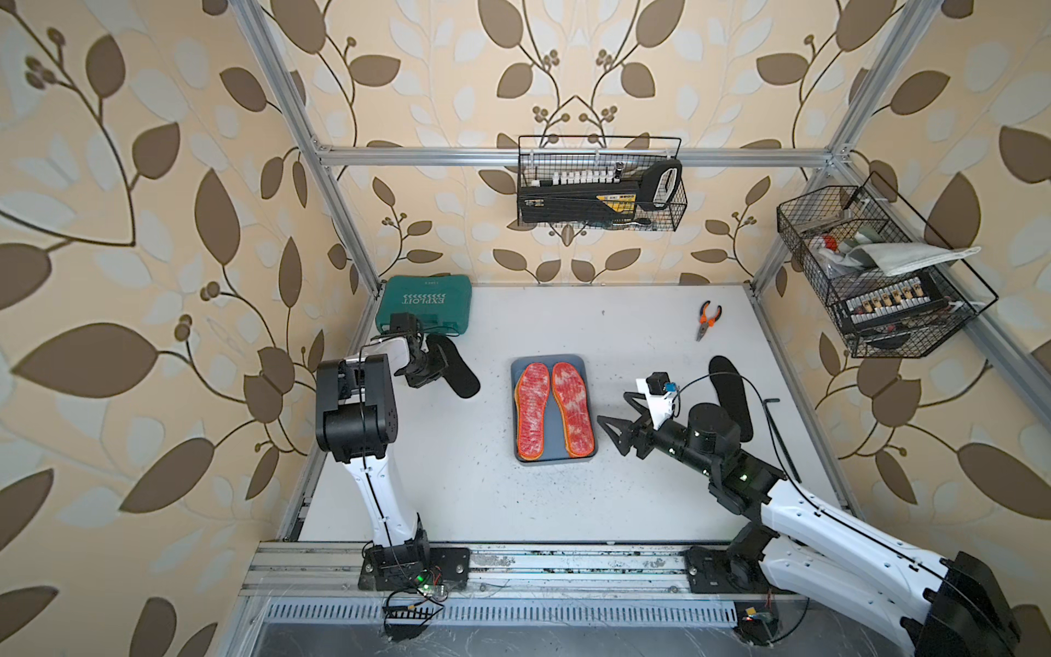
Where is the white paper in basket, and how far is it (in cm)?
(891, 258), 65.3 cm
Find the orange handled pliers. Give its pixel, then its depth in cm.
(705, 321), 112.8 cm
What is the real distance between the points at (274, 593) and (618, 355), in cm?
86.8
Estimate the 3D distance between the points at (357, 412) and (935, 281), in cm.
92.2
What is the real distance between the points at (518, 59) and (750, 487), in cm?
85.6
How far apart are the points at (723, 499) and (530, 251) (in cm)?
80.1
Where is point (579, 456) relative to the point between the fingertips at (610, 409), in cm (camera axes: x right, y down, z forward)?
-4.8, 12.7, 11.7
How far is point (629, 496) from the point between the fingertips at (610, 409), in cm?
22.3
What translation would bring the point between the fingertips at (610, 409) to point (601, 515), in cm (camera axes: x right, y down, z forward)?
-0.7, 23.1, 6.4
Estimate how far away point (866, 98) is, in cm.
82.2
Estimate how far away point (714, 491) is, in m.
0.61
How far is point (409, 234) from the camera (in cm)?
112.2
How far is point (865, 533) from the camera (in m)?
0.48
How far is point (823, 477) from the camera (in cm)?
87.1
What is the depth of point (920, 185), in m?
0.74
